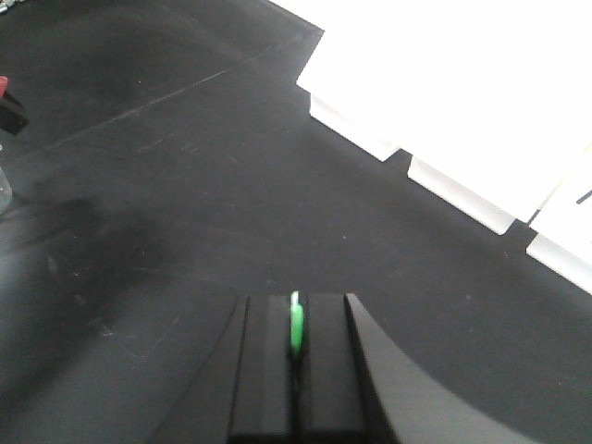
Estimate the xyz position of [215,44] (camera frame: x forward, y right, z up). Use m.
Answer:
(0.738, -0.127, 0.263)

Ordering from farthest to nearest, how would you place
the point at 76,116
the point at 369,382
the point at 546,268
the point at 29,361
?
the point at 76,116, the point at 546,268, the point at 29,361, the point at 369,382

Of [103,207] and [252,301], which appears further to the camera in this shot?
[103,207]

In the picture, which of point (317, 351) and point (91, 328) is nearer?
point (317, 351)

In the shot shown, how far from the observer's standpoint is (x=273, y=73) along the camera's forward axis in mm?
705

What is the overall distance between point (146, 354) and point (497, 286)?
0.354 meters

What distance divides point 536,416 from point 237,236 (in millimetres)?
318

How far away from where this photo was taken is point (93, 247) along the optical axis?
44.6 centimetres

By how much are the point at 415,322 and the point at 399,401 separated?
1.287 feet

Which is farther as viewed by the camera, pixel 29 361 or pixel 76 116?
pixel 76 116

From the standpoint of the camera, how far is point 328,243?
1.609 feet

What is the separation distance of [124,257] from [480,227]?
0.394m

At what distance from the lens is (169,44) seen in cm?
71.9

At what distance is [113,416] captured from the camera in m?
0.349

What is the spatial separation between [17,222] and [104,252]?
94 mm

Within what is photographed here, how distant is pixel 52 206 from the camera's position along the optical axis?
0.473 meters

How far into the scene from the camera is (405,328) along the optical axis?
0.434 meters

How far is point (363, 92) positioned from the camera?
554 millimetres

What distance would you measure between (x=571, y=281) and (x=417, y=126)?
0.780 ft

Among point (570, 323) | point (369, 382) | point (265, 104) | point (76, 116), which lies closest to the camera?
point (369, 382)

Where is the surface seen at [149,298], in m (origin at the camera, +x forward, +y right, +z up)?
(0.417, -0.132, -0.082)

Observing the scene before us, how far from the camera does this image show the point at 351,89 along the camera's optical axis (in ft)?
1.843

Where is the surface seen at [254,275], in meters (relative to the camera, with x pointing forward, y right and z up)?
(0.450, -0.040, -0.066)
